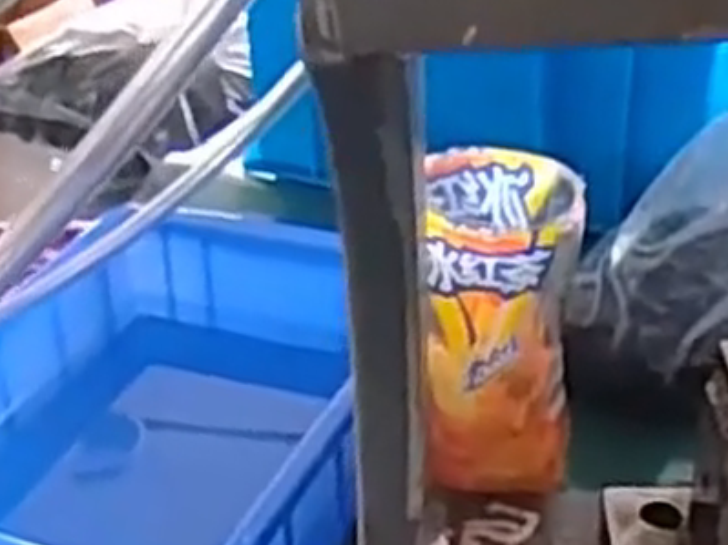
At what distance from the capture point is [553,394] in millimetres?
551

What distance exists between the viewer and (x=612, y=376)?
0.579 meters

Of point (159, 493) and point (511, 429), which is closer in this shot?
point (511, 429)

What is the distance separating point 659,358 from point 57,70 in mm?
632

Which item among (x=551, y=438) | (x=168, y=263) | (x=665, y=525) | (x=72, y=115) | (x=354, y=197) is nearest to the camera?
(x=354, y=197)

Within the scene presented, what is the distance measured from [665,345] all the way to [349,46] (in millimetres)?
363

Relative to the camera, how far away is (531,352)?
0.525m

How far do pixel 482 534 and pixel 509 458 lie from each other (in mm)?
38

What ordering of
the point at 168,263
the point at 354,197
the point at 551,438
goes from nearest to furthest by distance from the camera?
the point at 354,197, the point at 551,438, the point at 168,263

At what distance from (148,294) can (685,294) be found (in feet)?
0.830

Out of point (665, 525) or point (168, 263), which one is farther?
point (168, 263)

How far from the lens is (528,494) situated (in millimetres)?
555

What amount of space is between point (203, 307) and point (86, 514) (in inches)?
4.59

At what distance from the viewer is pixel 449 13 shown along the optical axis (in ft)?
0.789

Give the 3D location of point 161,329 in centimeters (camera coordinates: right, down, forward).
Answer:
(-10.2, 2.9, 66.8)

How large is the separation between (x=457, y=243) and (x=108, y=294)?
21.8 cm

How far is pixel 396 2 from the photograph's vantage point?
24.0cm

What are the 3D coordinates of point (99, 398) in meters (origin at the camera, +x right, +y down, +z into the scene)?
(-0.129, 0.061, 0.642)

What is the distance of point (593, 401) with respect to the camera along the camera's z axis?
0.584m

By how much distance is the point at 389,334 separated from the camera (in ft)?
1.199

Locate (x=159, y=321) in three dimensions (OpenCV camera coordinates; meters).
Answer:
(-0.103, 0.025, 0.666)

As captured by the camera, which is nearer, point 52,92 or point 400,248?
point 400,248

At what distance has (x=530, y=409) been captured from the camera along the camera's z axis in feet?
1.740
